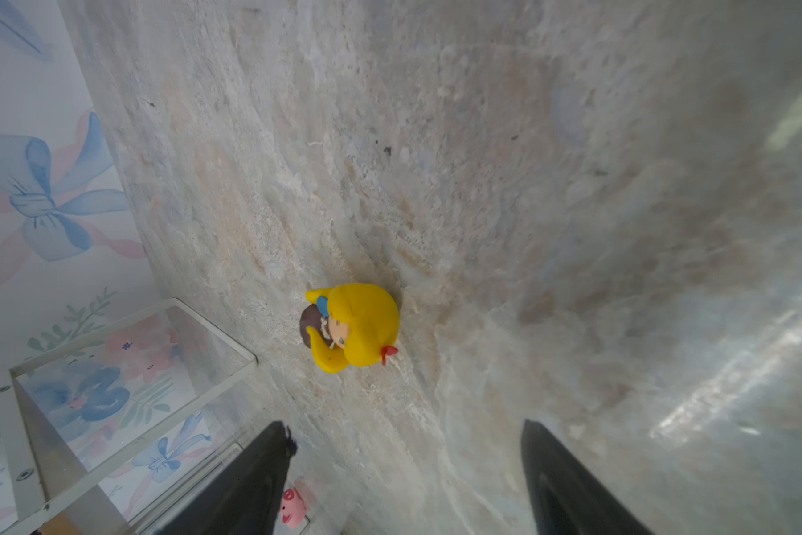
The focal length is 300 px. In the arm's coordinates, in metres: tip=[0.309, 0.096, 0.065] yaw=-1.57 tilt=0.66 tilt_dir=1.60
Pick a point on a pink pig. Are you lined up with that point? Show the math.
Pink pig: at (298, 508)
Where the gripper would land if lowered straight down: (475, 342)
Offset right in the picture ≈ -0.012 m
Offset up in the picture ≈ -0.004 m
Picture right, in the arm's axes = (cos(yaw), sin(yaw)) = (cos(-1.57), sin(-1.57)) = (0.001, -1.000)
Picture up, in the arm's axes = (-sin(yaw), cos(yaw)) = (1.000, 0.001)
Move = offset right × picture right + offset up × picture up = -0.012 × (0.001, -1.000) + (-0.004) × (1.000, 0.001) = (-0.004, 0.012) m
New position = tip + move = (0.309, 0.096) + (-0.004, 0.012) = (0.305, 0.108) m
Length of the move = √((-0.004)² + 0.012²) = 0.013 m
Lined up (within 0.02 m)? 0.013 < 0.02, so yes
